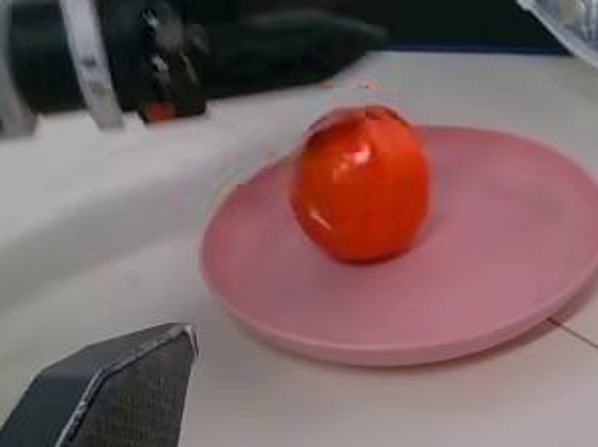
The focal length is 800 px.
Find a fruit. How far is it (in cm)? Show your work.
Pixel: (360, 187)
Opposite edges: (360, 109), (360, 263)
Span in the image = 263 − 109 = 154 px
True span ≈ 7.4 cm
Depth = focal length × true span ÷ span in the image = 800 × 7.4 ÷ 154 = 38.4 cm
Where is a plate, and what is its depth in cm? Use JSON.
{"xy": [510, 233], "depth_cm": 40.7}
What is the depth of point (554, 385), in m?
0.327
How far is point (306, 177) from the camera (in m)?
0.379
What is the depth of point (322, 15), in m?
0.333
